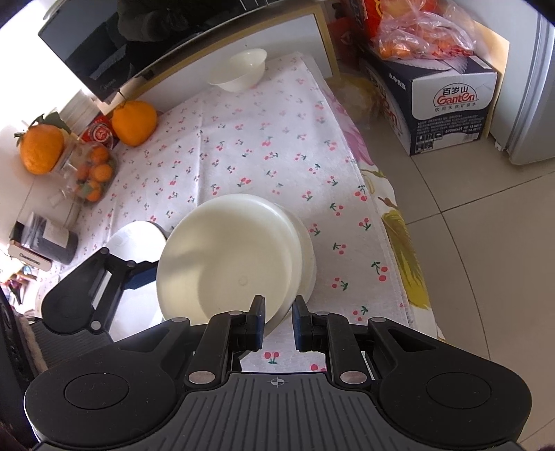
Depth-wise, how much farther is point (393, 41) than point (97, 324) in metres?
approximately 0.247m
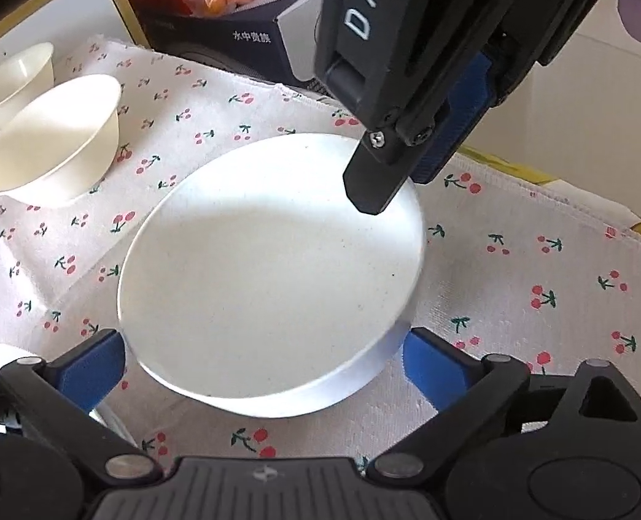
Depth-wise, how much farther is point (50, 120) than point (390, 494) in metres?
approximately 0.225m
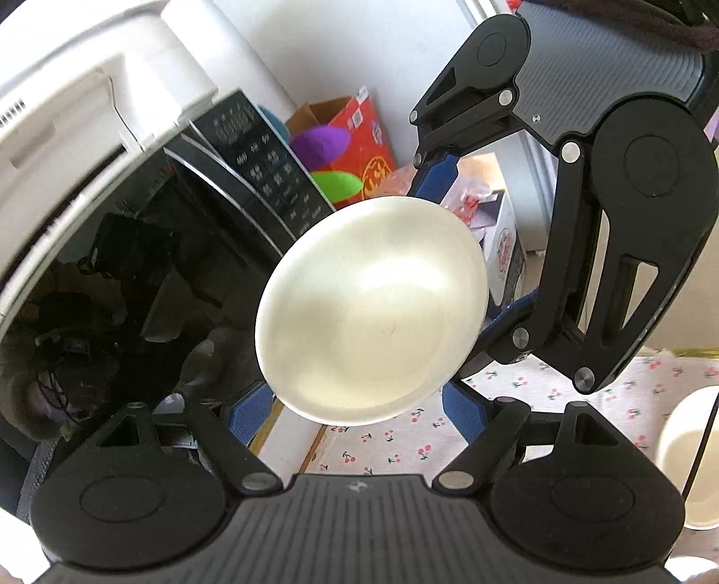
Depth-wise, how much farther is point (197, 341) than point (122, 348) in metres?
approximately 0.061m
